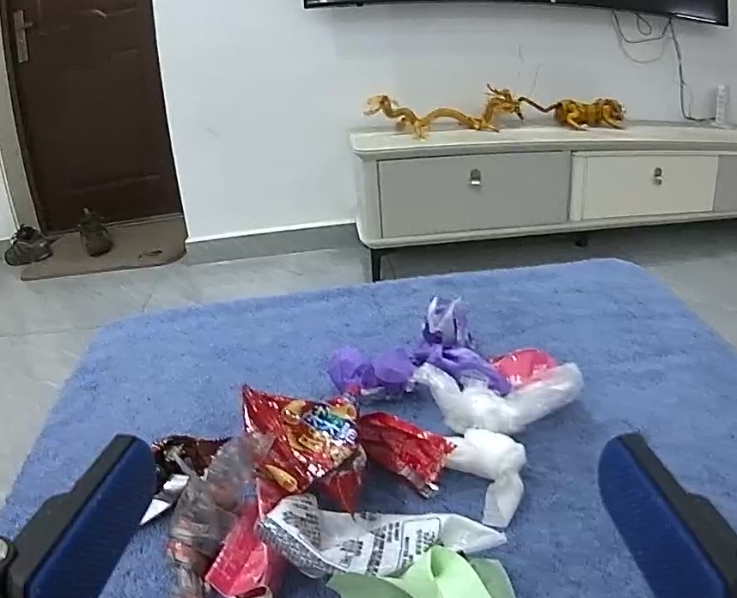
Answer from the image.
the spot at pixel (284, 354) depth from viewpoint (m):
0.436
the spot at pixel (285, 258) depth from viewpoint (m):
1.797
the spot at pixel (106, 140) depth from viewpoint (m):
2.118
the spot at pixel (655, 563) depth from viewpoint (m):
0.076
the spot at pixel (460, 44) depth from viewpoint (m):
1.536
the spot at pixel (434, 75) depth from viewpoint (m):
1.579
